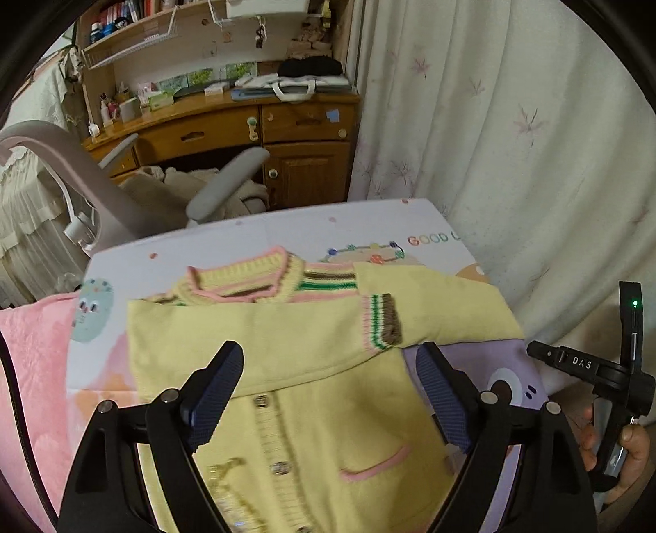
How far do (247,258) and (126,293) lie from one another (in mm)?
199

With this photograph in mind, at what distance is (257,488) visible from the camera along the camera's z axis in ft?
0.548

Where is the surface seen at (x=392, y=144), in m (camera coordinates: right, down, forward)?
(0.208, -0.420, 0.696)

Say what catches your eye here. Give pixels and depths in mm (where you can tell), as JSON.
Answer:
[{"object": "wooden desk", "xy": [254, 123], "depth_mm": 728}, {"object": "yellow knit cardigan", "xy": [295, 394], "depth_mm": 231}, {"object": "pink quilt", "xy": [33, 390]}, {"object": "floral curtain", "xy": [513, 123], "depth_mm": 245}, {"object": "grey office chair", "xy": [164, 193], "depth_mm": 501}, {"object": "cartoon-print sheet", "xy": [230, 246], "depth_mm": 350}]

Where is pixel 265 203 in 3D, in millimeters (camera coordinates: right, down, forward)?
(-201, -244, 790)

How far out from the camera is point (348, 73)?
77.6cm

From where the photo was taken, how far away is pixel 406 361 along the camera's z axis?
0.263 meters

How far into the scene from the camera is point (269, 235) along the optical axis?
368 mm

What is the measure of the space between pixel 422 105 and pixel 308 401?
0.702 m

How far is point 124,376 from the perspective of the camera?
21.7 centimetres

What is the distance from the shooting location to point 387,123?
654 mm

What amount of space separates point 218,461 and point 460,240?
1.549 feet

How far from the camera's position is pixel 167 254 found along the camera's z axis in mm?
333

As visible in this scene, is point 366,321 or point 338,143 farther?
point 338,143

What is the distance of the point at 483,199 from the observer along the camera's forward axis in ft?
1.196

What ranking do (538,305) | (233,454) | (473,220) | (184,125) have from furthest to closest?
(184,125)
(473,220)
(538,305)
(233,454)

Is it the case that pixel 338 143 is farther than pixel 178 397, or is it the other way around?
pixel 338 143

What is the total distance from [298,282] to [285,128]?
0.715m
